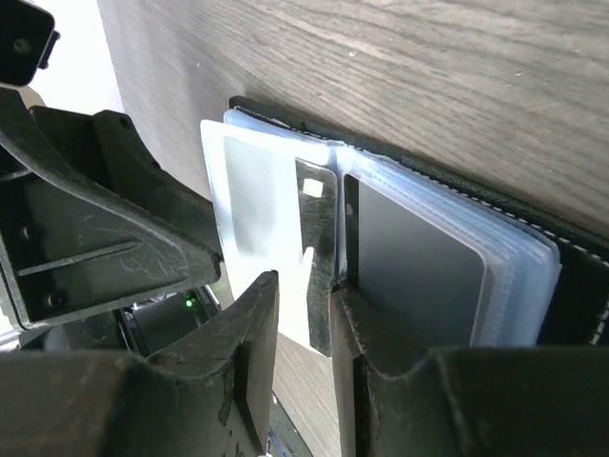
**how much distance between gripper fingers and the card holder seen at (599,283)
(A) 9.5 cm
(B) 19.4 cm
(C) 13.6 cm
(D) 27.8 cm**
A

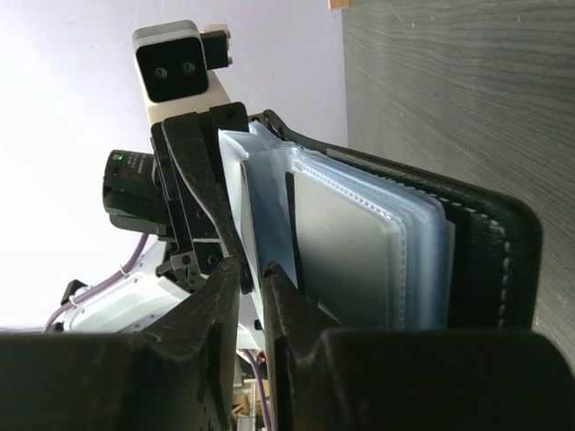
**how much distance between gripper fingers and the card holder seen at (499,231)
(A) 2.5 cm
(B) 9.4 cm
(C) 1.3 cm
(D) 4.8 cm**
B

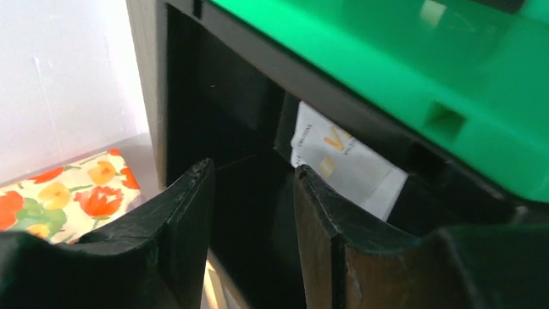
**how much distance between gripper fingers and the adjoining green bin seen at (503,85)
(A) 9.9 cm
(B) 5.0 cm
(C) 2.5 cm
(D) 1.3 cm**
A

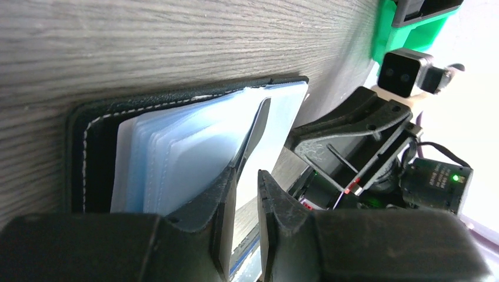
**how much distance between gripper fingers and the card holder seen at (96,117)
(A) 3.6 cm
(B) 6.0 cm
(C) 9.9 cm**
C

